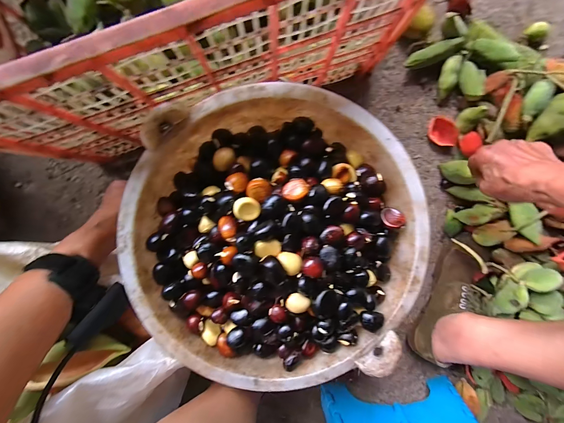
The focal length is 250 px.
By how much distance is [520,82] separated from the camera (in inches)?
16.27

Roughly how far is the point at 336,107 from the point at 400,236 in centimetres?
16.5

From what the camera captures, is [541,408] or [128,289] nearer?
[128,289]

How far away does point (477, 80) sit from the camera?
450mm

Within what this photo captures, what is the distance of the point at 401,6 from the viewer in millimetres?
277

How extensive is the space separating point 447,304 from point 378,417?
238 millimetres

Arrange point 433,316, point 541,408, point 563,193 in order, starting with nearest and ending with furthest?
point 563,193 → point 433,316 → point 541,408

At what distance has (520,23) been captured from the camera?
494mm

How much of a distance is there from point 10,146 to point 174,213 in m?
0.21

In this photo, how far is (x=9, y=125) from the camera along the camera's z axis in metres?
0.25

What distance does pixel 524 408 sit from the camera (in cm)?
52.6

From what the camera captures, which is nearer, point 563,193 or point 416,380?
point 563,193

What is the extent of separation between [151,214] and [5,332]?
14.5 cm

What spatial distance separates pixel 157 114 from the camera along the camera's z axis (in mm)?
233

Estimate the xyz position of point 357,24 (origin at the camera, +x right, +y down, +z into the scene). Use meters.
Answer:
(0.085, -0.211, 0.287)

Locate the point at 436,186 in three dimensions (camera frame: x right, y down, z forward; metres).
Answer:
(0.304, -0.050, 0.502)

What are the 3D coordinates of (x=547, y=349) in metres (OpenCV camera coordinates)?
(0.337, 0.176, 0.324)

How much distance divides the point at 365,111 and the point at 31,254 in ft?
1.32

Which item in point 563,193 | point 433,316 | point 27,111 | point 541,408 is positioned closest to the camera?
point 27,111

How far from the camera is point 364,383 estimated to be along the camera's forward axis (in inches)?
20.84

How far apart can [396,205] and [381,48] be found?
0.23m

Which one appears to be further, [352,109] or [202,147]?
[202,147]

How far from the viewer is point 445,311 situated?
0.44 m
